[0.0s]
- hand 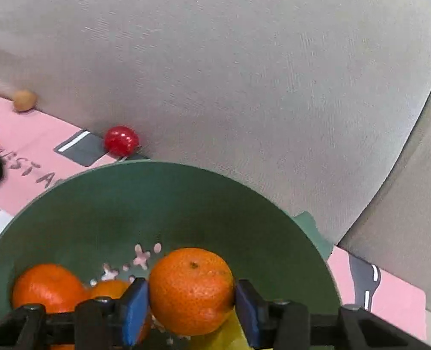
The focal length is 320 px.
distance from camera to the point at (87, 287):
20 centimeters
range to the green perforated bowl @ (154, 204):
20 centimeters
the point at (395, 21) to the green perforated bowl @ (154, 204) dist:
26 centimeters
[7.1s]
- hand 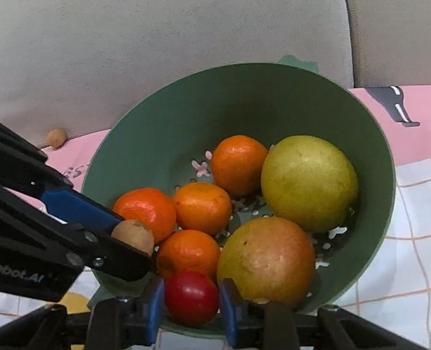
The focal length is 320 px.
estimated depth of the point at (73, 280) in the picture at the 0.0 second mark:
15 centimeters
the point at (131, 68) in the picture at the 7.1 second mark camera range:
35 centimeters
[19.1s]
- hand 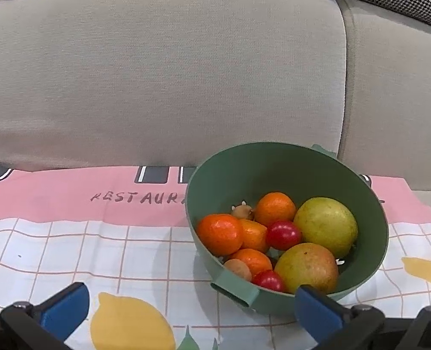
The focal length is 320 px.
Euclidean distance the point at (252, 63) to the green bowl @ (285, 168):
16 centimeters
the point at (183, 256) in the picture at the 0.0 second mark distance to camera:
14 centimeters
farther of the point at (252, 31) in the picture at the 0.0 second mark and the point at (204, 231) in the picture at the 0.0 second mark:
The point at (252, 31) in the picture at the 0.0 second mark
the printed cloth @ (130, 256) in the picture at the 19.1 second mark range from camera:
31 centimeters
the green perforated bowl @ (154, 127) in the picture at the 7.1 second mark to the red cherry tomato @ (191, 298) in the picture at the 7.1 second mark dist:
15 centimeters
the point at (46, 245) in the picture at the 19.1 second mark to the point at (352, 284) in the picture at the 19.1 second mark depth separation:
8 centimeters
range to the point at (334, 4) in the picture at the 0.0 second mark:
24 centimeters
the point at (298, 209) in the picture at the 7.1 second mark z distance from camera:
19 centimeters
